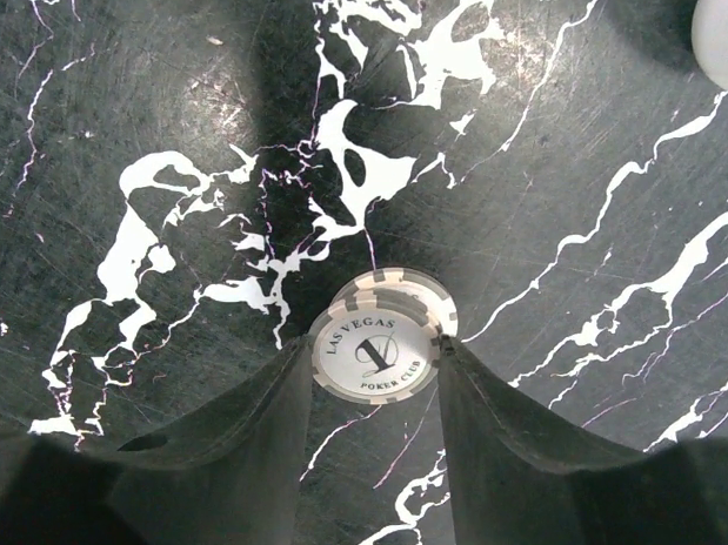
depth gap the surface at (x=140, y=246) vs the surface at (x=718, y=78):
3.3 cm.
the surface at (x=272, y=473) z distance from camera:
8.4 cm.
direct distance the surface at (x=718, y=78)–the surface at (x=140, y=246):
14.5 cm.
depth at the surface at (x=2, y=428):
17.1 cm.
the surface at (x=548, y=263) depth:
14.9 cm.
